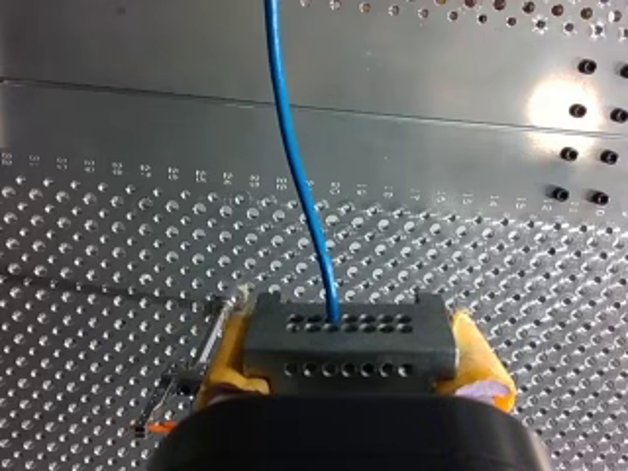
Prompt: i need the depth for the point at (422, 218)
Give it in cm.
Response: roughly 44.5 cm

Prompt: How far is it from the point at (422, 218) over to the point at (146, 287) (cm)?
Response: roughly 22.1 cm

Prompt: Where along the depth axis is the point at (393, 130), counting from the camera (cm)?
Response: roughly 42.6 cm

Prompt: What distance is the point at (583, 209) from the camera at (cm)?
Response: roughly 43.8 cm

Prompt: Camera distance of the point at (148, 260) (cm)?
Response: roughly 46.1 cm

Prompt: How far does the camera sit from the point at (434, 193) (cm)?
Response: roughly 43.8 cm

